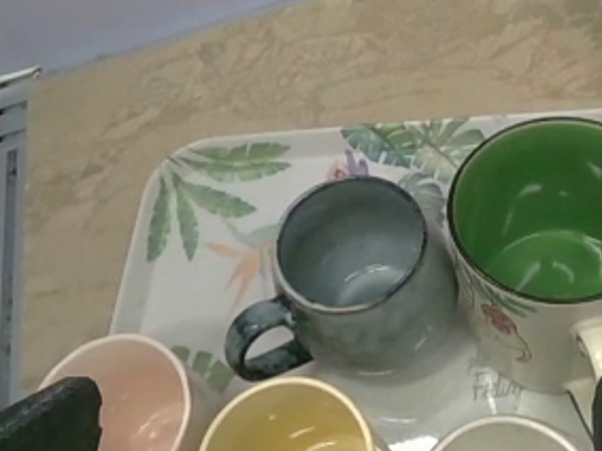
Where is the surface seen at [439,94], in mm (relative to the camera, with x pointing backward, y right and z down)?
(-570, 96, -90)

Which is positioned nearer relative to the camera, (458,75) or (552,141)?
(552,141)

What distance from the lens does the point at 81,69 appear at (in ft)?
2.254

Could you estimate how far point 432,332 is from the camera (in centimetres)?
43.1

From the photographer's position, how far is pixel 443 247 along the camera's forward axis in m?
0.416

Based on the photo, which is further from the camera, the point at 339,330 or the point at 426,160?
the point at 426,160

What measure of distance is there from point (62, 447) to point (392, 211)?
319 millimetres

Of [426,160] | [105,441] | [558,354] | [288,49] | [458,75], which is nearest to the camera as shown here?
[558,354]

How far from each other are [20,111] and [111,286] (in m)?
0.210

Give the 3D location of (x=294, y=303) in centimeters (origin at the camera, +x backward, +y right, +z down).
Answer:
(-40.2, -0.2, 3.8)

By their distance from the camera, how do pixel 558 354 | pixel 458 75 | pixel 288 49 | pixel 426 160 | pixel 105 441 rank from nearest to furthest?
pixel 558 354, pixel 105 441, pixel 426 160, pixel 458 75, pixel 288 49

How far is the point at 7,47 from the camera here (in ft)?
2.270

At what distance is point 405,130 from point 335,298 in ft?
0.445

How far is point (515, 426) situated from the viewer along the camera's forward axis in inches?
13.65

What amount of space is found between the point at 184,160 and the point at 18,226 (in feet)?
0.442

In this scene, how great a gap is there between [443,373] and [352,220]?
9.9 centimetres

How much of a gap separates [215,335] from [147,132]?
0.186 meters

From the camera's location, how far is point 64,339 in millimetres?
552

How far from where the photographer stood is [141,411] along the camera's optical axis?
45.4 centimetres

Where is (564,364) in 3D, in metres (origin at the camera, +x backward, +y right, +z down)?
(-0.390, 0.128, 0.068)

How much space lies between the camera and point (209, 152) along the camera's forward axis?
588 millimetres

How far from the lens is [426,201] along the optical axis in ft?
1.700
